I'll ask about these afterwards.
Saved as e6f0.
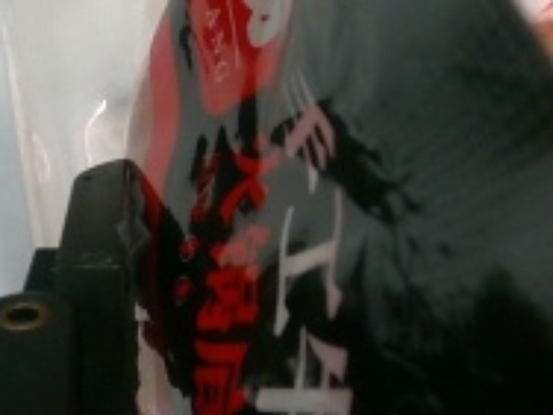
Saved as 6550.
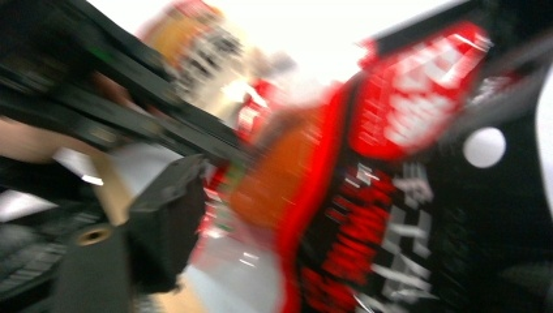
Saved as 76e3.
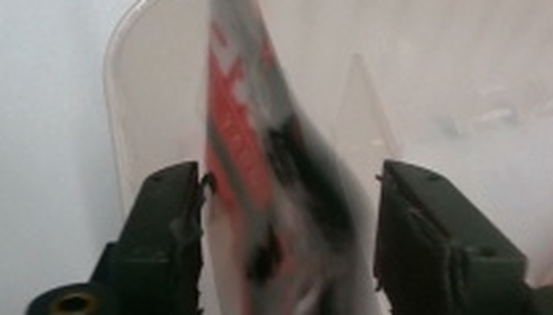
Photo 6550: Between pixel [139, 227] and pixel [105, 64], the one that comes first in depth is pixel [139, 227].
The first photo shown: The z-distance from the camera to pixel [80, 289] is 8.1 cm.
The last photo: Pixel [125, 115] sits 12.5 cm from the camera.
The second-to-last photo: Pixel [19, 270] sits 25.4 cm from the camera.
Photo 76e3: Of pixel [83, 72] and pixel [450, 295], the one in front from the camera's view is pixel [450, 295].
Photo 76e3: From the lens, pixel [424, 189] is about 9.3 cm away.
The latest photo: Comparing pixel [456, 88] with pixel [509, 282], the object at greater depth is pixel [456, 88].
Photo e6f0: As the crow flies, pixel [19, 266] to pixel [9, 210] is 2.1 cm.
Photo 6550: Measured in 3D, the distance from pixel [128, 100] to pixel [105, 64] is 2.5 cm.
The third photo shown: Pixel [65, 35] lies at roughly 23.9 cm from the camera.
